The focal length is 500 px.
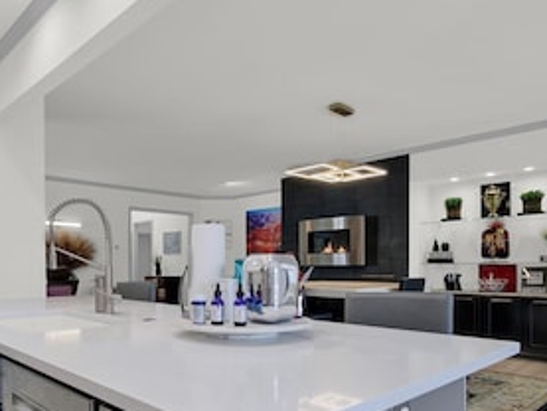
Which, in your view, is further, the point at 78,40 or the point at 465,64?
the point at 465,64

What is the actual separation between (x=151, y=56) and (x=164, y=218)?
7942 mm

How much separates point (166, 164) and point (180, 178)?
120 cm

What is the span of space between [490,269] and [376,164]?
2.10 m

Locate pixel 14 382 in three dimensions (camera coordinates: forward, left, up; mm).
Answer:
(1250, 697, -477)

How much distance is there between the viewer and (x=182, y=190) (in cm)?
1011

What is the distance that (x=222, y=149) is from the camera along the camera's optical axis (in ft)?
22.4

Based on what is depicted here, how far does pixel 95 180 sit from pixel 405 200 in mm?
5370

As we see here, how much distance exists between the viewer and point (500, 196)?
6.55 m

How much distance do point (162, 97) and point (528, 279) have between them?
187 inches

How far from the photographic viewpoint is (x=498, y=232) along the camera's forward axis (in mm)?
6506

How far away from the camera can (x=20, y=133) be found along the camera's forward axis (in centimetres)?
410

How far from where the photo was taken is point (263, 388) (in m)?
0.88

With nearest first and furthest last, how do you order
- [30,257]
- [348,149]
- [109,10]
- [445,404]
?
[445,404] → [109,10] → [30,257] → [348,149]

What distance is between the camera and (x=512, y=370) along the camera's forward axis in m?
4.97

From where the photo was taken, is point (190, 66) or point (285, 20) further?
point (190, 66)

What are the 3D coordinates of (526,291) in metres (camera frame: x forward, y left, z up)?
(6.10, -3.05, -1.09)

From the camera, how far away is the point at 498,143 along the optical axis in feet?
19.7

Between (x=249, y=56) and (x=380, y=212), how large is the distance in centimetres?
395

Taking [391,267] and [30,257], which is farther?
[391,267]

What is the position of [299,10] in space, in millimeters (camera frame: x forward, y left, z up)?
(3221, -143, 1148)

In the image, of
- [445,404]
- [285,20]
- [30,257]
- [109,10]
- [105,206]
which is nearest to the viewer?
[445,404]

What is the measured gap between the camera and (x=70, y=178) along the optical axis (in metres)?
8.67
